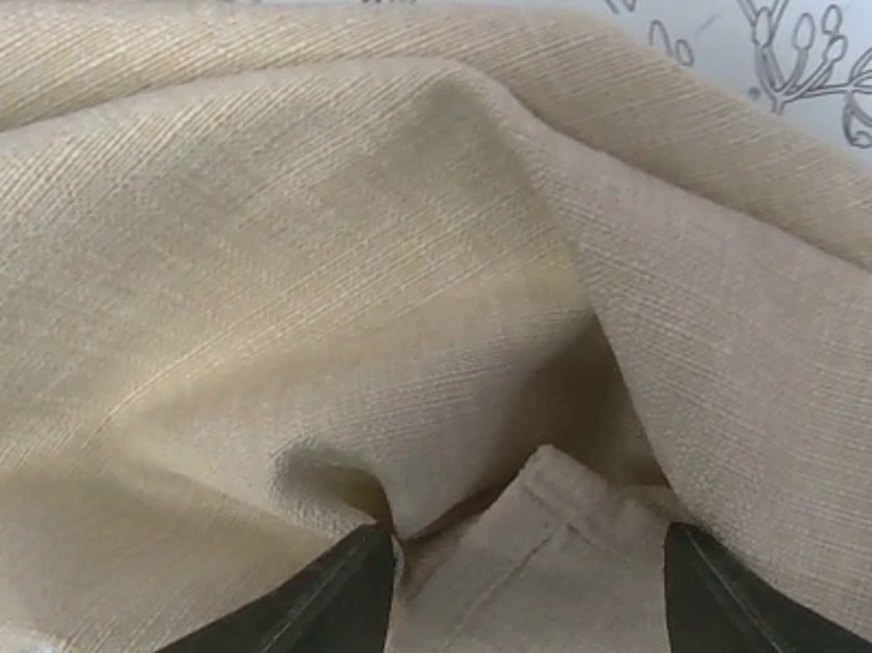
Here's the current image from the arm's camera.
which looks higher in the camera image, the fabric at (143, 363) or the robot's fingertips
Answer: The fabric at (143, 363)
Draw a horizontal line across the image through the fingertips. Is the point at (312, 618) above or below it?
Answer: Below
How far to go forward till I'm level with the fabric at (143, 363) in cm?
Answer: About 2.6 centimetres
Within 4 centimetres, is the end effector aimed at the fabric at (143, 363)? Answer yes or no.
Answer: No
